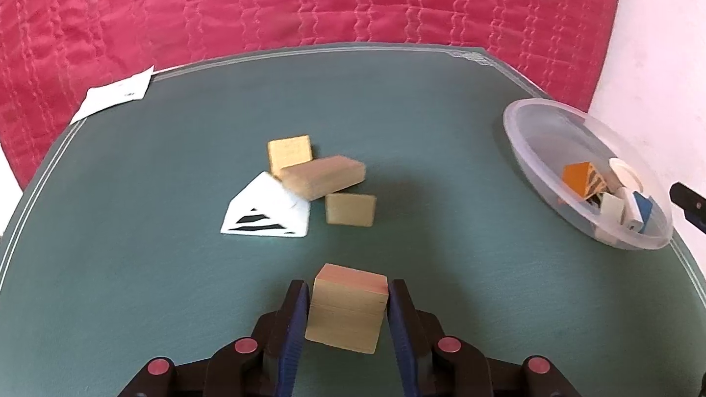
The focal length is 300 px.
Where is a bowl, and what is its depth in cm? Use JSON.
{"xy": [545, 139], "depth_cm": 29.0}
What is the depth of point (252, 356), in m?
0.070
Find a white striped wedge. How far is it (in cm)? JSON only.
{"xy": [266, 209], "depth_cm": 18.0}
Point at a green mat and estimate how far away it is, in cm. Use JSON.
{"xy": [128, 282], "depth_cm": 15.9}
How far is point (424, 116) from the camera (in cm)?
31.1
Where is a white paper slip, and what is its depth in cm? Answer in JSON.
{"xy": [113, 96], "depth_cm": 34.5}
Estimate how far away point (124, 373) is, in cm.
11.8
